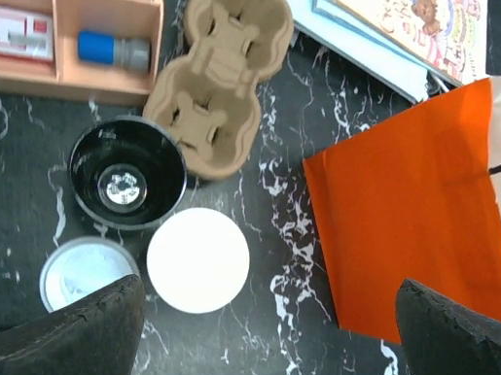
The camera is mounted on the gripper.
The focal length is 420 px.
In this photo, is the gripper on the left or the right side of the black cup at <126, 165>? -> right
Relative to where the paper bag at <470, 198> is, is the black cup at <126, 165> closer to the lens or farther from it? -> farther
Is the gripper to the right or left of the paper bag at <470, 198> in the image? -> left
